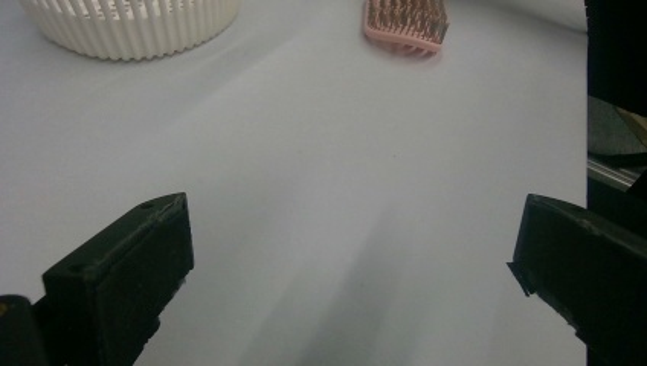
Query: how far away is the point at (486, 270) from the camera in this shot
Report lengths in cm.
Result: 16.8
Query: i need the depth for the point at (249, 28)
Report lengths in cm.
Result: 27.8
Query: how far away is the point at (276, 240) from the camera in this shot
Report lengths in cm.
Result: 16.3
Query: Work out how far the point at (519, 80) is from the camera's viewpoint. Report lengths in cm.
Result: 28.8
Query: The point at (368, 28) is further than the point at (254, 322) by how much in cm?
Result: 15.2
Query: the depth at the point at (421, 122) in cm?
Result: 23.4
